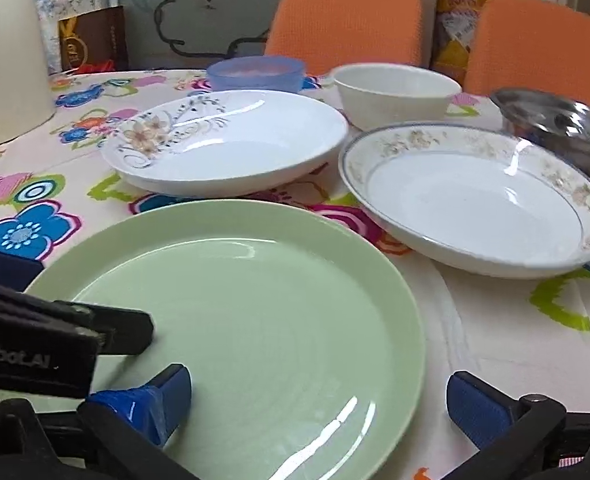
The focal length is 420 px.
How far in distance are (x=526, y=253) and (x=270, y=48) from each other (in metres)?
0.882

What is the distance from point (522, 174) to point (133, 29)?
177.3 cm

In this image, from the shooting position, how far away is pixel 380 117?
1.104ft

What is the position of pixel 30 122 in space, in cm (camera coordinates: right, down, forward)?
(-31.3, -14.2, 42.6)

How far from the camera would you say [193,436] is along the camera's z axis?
14.3 cm

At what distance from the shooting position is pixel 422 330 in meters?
0.157

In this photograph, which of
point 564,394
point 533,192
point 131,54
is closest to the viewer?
point 564,394

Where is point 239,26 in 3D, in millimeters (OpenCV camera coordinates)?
(-217, -803, 1478)

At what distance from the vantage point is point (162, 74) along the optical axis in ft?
1.901

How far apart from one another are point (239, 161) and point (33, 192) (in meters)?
0.174

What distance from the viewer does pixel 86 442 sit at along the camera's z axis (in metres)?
0.076

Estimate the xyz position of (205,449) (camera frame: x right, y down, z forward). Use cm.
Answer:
(-3.3, 7.4, 13.8)

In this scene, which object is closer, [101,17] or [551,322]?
[551,322]

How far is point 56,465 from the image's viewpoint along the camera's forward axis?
56 millimetres

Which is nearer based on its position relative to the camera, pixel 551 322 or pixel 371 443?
pixel 371 443

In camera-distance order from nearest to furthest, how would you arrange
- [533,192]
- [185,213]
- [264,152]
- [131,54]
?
[185,213] < [533,192] < [264,152] < [131,54]

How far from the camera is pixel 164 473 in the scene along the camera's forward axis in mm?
60

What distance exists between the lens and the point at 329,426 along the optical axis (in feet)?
0.478

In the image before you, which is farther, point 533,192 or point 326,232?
point 533,192

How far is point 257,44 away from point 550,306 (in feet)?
5.064

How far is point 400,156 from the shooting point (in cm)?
30.1

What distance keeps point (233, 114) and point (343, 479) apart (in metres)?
0.324

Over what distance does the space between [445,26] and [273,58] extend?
2.968 ft
